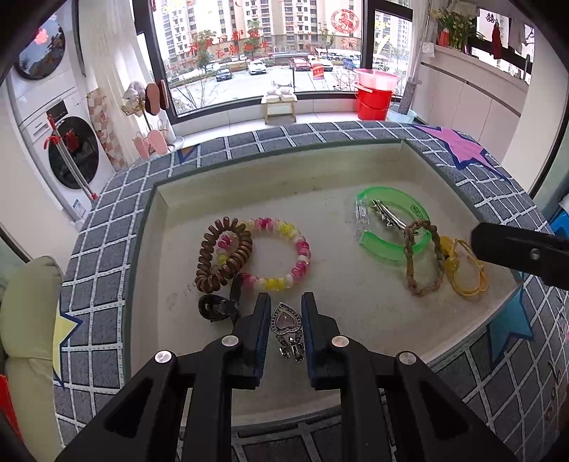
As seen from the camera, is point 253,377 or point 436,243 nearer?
point 253,377

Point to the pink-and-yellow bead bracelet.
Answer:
(299, 249)

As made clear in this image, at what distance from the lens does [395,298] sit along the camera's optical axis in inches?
3.98

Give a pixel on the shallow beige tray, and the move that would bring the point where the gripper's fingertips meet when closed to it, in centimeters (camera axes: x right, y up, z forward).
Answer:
(356,171), offset (5.8, 9.5, 3.9)

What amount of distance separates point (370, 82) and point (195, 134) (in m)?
1.49

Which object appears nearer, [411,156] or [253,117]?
[411,156]

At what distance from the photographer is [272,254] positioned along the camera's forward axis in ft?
0.42

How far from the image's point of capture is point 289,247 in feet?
0.42

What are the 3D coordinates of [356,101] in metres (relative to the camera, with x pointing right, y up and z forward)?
(0.620, 1.258, 1.591)

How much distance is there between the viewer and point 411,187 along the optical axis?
0.16 metres

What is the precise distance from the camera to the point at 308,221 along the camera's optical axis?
0.453 feet

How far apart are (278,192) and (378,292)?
0.325 ft

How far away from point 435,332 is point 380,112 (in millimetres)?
1865

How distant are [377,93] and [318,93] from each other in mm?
502

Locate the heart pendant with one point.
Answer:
[286, 320]

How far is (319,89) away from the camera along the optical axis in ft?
5.14

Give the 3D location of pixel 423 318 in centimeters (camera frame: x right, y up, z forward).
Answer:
(7.1, -4.0, 9.4)

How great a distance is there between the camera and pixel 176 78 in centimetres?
125.3

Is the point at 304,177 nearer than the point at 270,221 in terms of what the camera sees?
No

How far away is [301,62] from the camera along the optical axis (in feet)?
4.47
